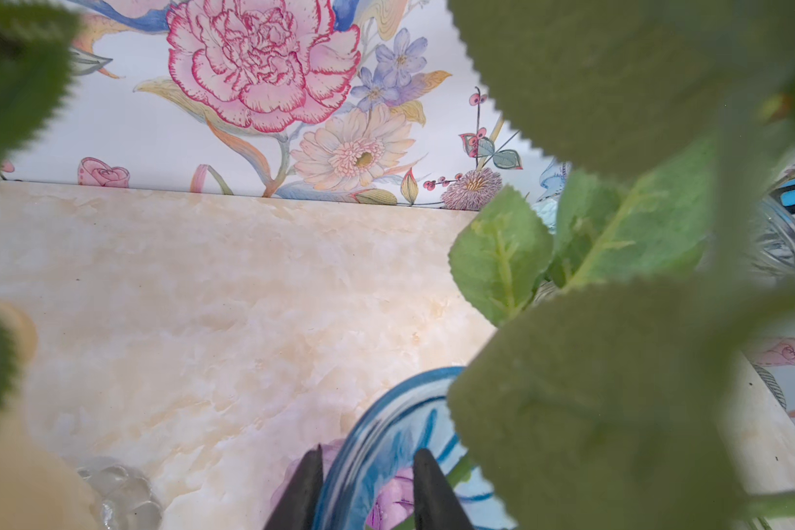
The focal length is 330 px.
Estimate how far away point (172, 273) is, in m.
0.324
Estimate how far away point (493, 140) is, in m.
0.402
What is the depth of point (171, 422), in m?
0.265
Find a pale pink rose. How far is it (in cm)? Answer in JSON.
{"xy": [262, 59], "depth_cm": 28.2}
